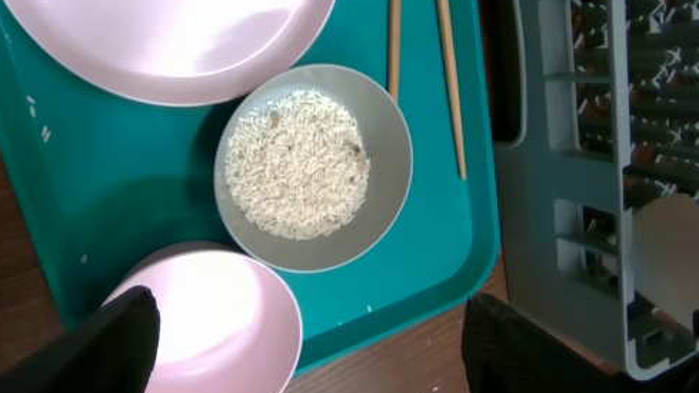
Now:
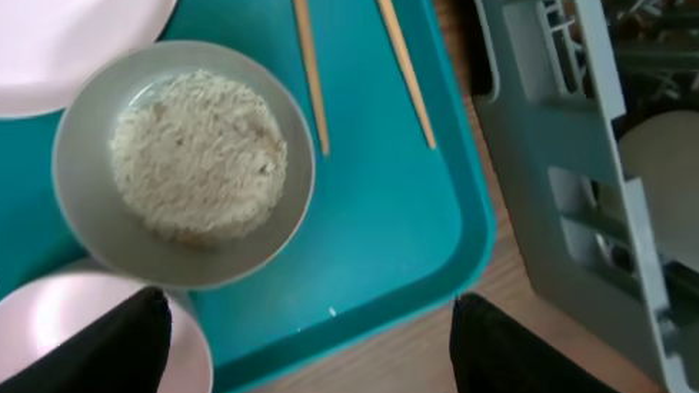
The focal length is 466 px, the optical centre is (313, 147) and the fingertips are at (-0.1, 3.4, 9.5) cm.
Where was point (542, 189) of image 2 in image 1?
[545, 216]
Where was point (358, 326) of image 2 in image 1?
[390, 322]
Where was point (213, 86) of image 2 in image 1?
[320, 104]
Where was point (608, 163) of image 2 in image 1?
[614, 197]
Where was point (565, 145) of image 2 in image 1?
[575, 183]
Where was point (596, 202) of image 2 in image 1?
[587, 229]
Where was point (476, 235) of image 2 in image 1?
[483, 250]
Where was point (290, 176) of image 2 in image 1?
[370, 187]
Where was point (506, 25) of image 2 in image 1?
[544, 93]
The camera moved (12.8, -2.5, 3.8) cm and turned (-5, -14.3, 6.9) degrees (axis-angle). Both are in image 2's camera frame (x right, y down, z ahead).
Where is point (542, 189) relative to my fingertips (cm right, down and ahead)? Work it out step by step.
Same point in image 1: (545, 216)
Lens distortion: small
Corrected for the turn = (545, 216) rotated by (5, 14.3, -6.9) degrees = (718, 142)
Disparity in x = 718 - 542 = 176 px
Pixels from centre = 718 - 313 = 405 px
Depth = (focal length * move right - pixels from centre * move ahead) / disparity = (466 * 12.8 - 405 * 3.8) / 176 = (5964.8 - 1539) / 176 = 4425.8 / 176 = 25.1 cm
Right of the camera = (x - centre x) * depth / focal length = (542 - 313) * 25.1 / 466 = 12.3 cm
Down from the camera = (y - centre y) * depth / focal length = (189 - 147) * 25.1 / 466 = 2.3 cm
Offset = (right, down, depth) - fingertips = (12.3, 2.3, 25.1) - (-0.1, 3.4, 9.5) = (12.4, -1.1, 15.6) cm
Would closing now pinch that exact spot? no
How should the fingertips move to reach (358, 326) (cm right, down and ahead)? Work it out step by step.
Same point in image 1: (390, 322)
Lens distortion: small
Corrected for the turn = (390, 322) rotated by (5, 14.3, -6.9) degrees = (533, 271)
Disparity in x = 533 - 358 = 175 px
Pixels from centre = 533 - 313 = 220 px
Depth = (focal length * move right - pixels from centre * move ahead) / disparity = (466 * 12.8 - 220 * 3.8) / 175 = (5964.8 - 836) / 175 = 5128.8 / 175 = 29.3 cm
Right of the camera = (x - centre x) * depth / focal length = (358 - 313) * 29.3 / 466 = 2.8 cm
Down from the camera = (y - centre y) * depth / focal length = (326 - 147) * 29.3 / 466 = 11.3 cm
Offset = (right, down, depth) - fingertips = (2.8, 11.3, 29.3) - (-0.1, 3.4, 9.5) = (2.9, 7.9, 19.8) cm
Would closing now pinch that exact spot? no
